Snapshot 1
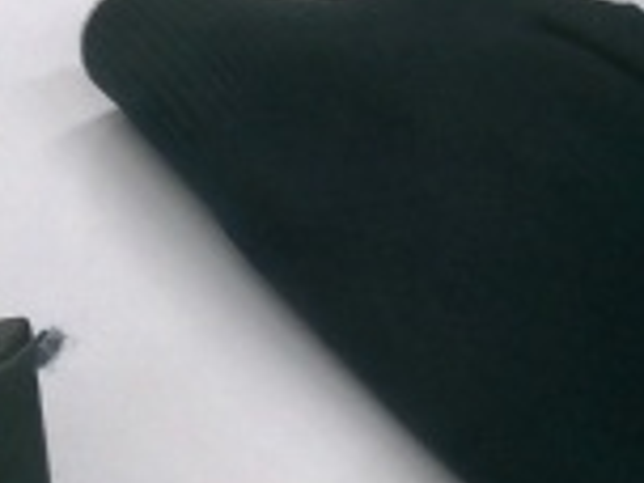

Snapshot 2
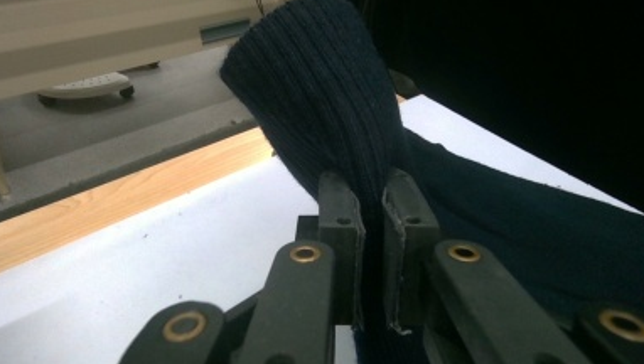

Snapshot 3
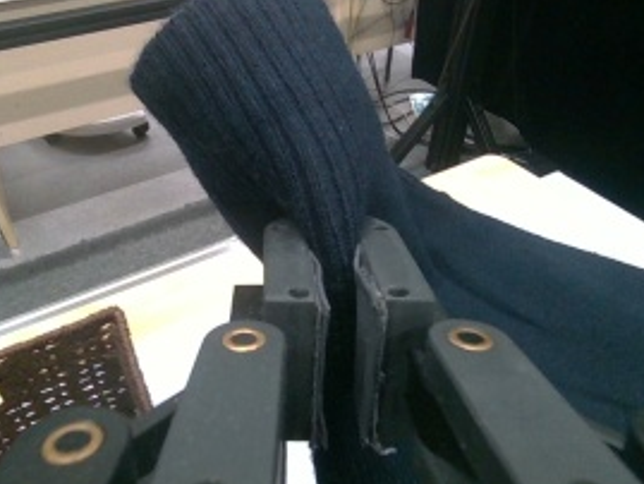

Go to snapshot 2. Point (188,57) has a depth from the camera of 2.069 m.
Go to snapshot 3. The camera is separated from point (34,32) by 0.865 m.
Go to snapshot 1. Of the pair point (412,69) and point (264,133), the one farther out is point (412,69).
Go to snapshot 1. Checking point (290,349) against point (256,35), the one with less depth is point (290,349).
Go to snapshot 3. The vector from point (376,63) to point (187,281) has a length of 2.009 m.
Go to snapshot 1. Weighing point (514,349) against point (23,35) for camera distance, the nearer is point (514,349).
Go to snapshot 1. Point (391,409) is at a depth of 0.219 m.
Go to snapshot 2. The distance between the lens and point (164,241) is 0.361 m.
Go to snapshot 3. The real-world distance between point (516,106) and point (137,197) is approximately 1.262 m.
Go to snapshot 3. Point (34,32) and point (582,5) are 1.302 m apart.
